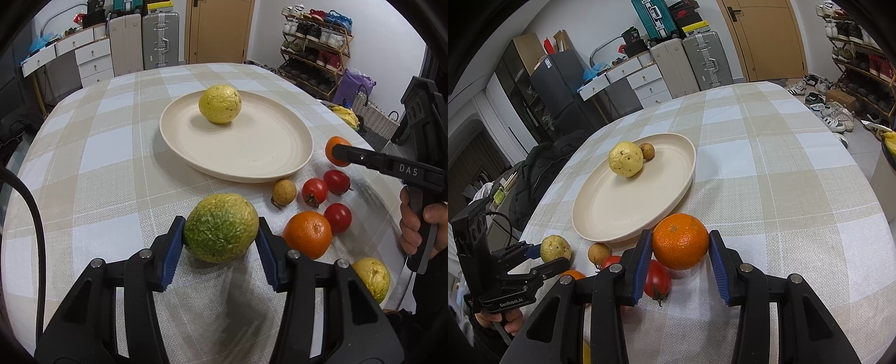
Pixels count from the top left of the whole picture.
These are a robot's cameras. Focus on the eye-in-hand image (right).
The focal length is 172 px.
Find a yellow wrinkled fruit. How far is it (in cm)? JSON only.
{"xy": [626, 160], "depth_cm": 22.5}
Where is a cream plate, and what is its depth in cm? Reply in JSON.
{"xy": [622, 207], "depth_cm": 21.8}
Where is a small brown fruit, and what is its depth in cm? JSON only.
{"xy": [647, 151], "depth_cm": 26.2}
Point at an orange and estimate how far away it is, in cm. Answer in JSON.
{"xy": [680, 245], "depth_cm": 10.2}
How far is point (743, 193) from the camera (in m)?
0.171
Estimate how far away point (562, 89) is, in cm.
177.9
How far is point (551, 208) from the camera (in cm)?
32.0
